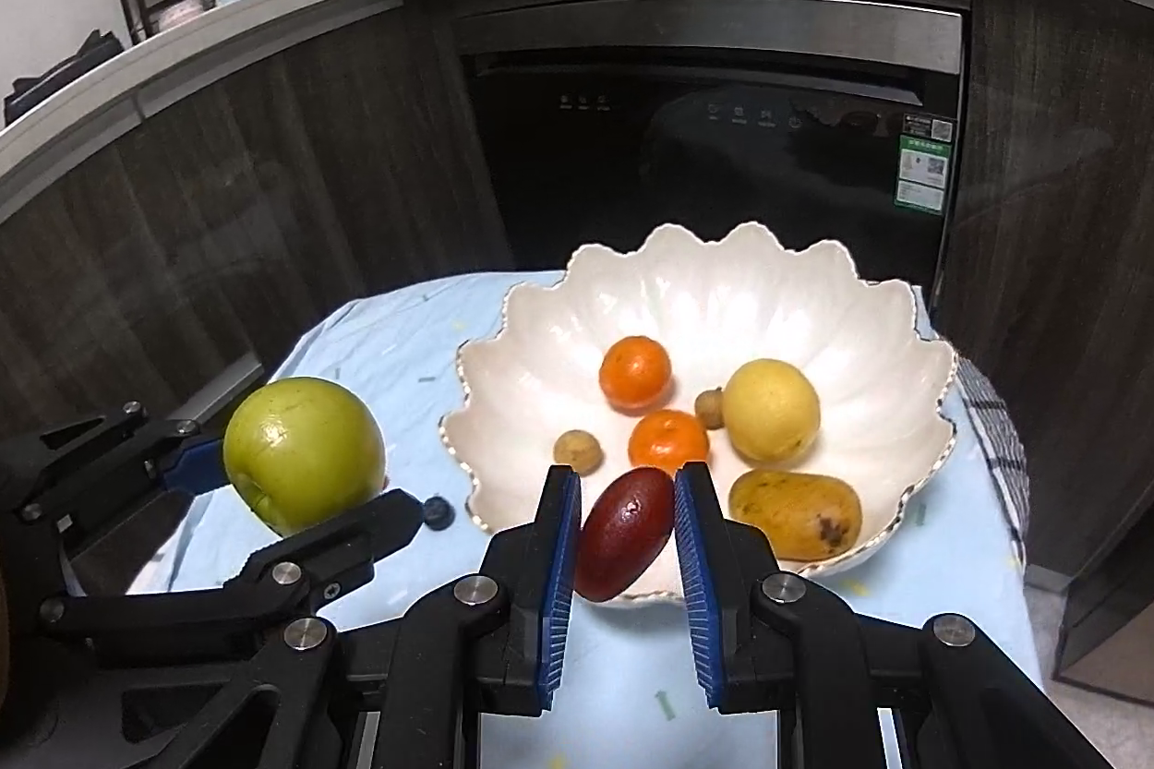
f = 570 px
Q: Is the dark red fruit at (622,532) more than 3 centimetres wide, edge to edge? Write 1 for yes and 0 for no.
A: 0
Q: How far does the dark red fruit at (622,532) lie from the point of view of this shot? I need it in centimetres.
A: Around 11.5 centimetres
